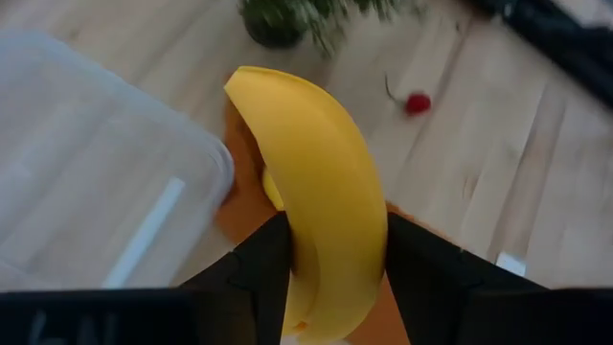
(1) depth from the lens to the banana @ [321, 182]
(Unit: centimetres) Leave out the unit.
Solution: 8.6
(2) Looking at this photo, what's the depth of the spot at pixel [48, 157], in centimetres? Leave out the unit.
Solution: 23.3
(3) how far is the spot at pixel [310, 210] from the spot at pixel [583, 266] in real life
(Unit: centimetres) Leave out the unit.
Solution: 46.1
